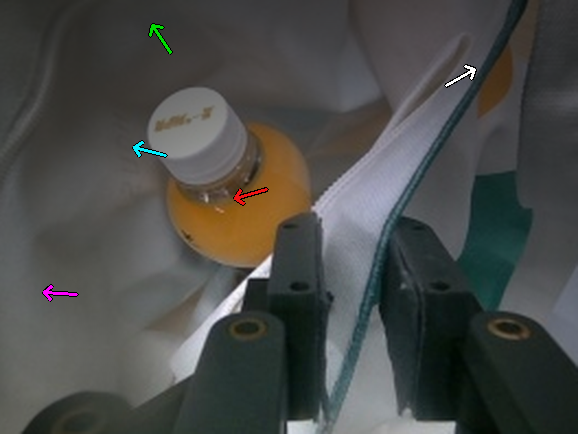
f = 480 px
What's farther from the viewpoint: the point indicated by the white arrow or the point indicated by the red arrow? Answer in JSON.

{"estimate": "point indicated by the red arrow"}

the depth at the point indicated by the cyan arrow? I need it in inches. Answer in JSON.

{"estimate_in": 7.6}

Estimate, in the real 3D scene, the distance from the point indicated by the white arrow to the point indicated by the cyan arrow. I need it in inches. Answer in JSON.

{"estimate_in": 5.5}

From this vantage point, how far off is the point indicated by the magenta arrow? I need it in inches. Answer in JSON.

{"estimate_in": 7.2}

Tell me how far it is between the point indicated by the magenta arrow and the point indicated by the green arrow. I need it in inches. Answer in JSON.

{"estimate_in": 4.2}

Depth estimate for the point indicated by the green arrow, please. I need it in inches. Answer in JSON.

{"estimate_in": 6.6}

